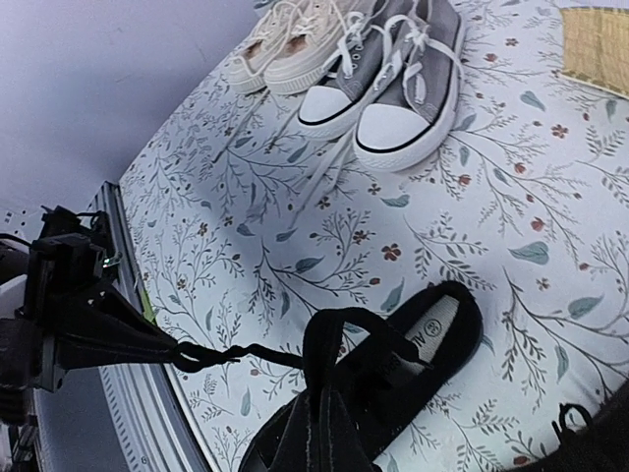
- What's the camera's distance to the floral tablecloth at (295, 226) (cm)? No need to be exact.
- ~35 centimetres
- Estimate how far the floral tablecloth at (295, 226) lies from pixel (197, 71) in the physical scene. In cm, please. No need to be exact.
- ~54 centimetres
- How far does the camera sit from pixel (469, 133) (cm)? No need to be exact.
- ~29 centimetres
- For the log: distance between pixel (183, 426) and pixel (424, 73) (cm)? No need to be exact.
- ~46 centimetres
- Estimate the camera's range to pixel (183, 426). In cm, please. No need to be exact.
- ~32 centimetres
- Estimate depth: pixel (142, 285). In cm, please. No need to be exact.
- ~45 centimetres
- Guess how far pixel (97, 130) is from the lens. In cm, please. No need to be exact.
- ~61 centimetres
